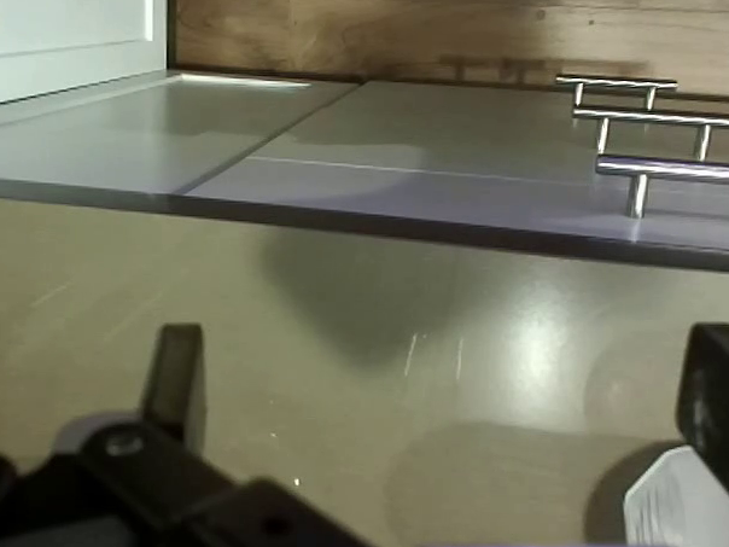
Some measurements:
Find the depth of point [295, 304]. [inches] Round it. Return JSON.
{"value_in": 18}
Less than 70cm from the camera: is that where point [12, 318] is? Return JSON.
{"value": true}
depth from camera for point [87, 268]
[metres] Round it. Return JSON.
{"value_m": 0.46}
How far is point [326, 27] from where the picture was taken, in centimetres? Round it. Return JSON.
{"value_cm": 113}
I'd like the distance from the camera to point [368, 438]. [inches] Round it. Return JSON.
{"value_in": 18}
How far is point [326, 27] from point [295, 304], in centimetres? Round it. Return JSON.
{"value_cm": 76}
